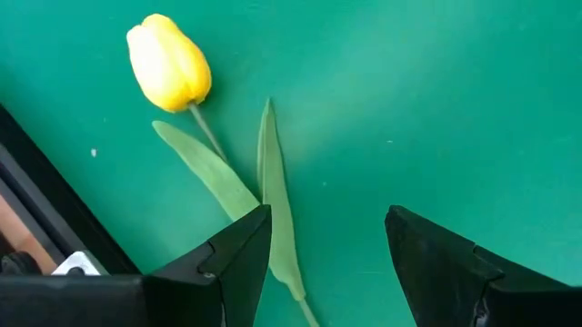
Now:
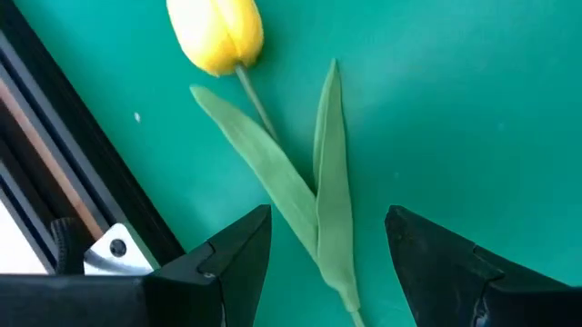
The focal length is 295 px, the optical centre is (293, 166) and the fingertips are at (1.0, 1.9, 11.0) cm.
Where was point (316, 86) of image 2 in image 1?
[255, 119]
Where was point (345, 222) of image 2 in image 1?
[287, 226]
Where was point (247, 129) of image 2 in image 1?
[203, 155]
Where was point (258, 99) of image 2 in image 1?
[209, 130]
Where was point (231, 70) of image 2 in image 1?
[185, 107]
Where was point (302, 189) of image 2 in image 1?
[251, 201]
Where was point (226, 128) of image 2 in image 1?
[185, 155]
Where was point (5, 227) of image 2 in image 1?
out of view
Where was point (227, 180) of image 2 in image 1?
[181, 200]
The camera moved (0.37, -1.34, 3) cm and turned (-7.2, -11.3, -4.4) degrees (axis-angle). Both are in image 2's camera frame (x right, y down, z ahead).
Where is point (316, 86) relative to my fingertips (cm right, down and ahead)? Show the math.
Same point in image 1: (255, 119)
Lens distortion: small
With the camera's turn undone = (255, 119) rotated by (7.2, 11.3, 4.4) degrees = (318, 80)
Disparity in y = 80 - 86 = -6 px, too small to triangulate
Estimated depth: about 12.3 cm
Right of the camera = (x - centre x) * depth / focal length = (316 - 293) * 12.3 / 295 = 1.0 cm
Down from the camera = (y - centre y) * depth / focal length = (86 - 166) * 12.3 / 295 = -3.3 cm
From the fingertips = (right, down, depth) - fingertips = (1.0, -3.3, 12.3) - (1.0, 1.9, 11.0) = (0.0, -5.2, 1.3) cm
Between the fingers? no
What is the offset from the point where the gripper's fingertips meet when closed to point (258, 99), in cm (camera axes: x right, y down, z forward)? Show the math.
Same point in image 1: (209, 130)
Lens distortion: small, but the parallax is too slight for a reliable depth
Estimated depth: about 12.4 cm
Right of the camera = (x - centre x) * depth / focal length = (258 - 293) * 12.4 / 295 = -1.5 cm
Down from the camera = (y - centre y) * depth / focal length = (99 - 166) * 12.4 / 295 = -2.8 cm
From the fingertips = (right, down, depth) - fingertips = (-1.5, -2.8, 12.4) - (1.0, 1.9, 11.0) = (-2.5, -4.7, 1.4) cm
Between the fingers? no
